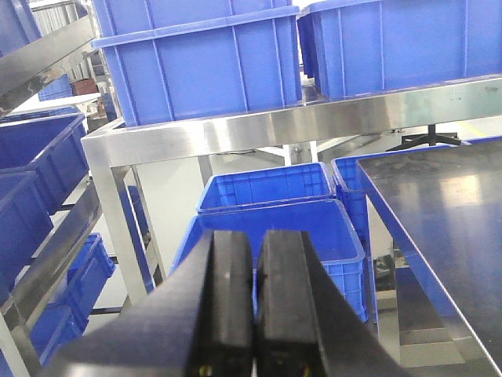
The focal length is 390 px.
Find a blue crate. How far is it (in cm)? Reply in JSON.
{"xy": [230, 64], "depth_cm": 64.8}
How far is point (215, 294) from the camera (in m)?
0.091
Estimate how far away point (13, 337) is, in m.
0.778
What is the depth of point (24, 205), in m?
0.945
